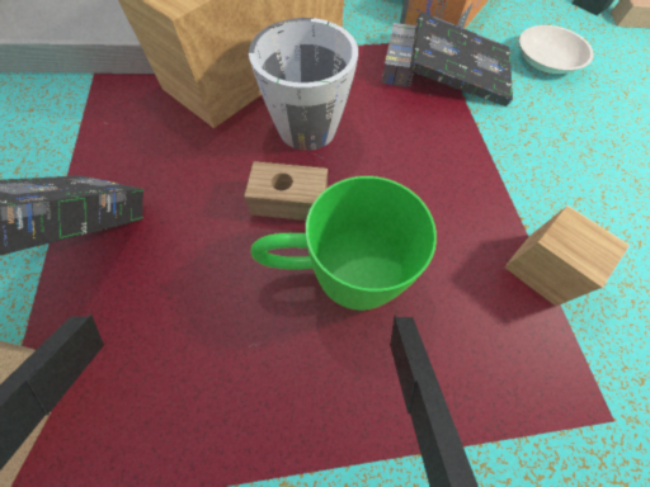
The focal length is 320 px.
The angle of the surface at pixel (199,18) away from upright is 0 deg.
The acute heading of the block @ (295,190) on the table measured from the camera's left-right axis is 6 deg.
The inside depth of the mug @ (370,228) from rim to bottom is 67 mm.
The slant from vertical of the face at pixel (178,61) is 0 deg.
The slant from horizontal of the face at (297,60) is 80 deg.
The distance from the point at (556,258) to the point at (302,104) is 224 mm.
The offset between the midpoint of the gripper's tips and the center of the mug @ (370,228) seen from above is 99 mm.
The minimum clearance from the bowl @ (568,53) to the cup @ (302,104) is 234 mm.
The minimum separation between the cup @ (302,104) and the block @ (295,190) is 37 mm.
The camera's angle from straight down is 26 deg.
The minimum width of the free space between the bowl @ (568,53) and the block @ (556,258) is 216 mm.
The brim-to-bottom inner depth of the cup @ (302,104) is 83 mm.
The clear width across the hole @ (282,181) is 19 mm.
